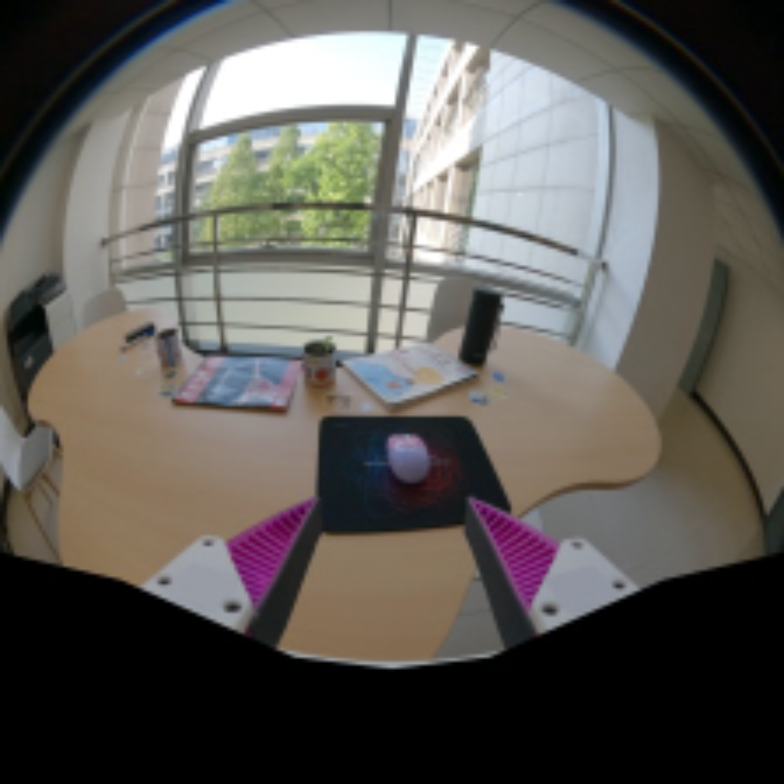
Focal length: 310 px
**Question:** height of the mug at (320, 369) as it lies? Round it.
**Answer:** It's 9 centimetres tall.

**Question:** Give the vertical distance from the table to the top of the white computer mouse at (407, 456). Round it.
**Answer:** Its top is 4 centimetres up.

